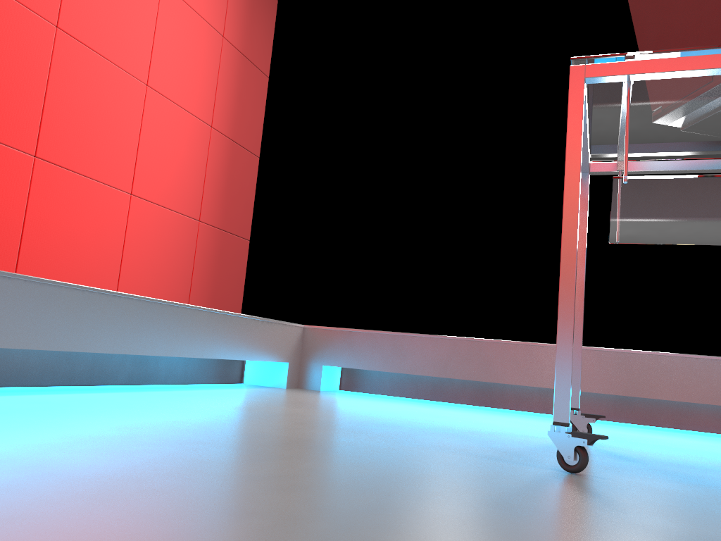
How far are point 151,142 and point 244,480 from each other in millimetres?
2407

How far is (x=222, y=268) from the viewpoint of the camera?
3.37m

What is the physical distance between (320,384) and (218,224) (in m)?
1.26

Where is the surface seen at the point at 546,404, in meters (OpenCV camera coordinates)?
(0.70, 0.50, 2.34)

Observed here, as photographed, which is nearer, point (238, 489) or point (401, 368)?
point (238, 489)

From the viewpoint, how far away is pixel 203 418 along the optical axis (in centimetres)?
123

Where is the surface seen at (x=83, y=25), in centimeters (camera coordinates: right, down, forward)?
(-108, -95, 243)

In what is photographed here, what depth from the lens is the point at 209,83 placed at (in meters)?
3.20

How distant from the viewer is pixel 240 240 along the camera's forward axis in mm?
3531

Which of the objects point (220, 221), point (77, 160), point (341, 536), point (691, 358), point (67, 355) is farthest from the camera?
point (220, 221)

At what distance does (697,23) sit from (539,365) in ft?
4.22

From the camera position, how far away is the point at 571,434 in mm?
974

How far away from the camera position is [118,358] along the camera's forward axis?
1.84 m

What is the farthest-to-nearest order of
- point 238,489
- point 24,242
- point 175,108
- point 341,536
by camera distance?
point 175,108, point 24,242, point 238,489, point 341,536

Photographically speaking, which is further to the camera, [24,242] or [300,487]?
[24,242]

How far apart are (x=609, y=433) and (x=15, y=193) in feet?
6.82

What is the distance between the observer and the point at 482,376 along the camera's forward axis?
2.24 m

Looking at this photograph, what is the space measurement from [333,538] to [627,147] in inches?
32.5

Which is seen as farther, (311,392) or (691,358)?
(311,392)

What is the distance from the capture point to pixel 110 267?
103 inches

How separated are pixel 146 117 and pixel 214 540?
2607 millimetres

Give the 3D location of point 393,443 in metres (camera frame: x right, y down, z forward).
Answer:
(0.06, 0.31, 1.13)

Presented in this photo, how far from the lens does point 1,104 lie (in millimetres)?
2113
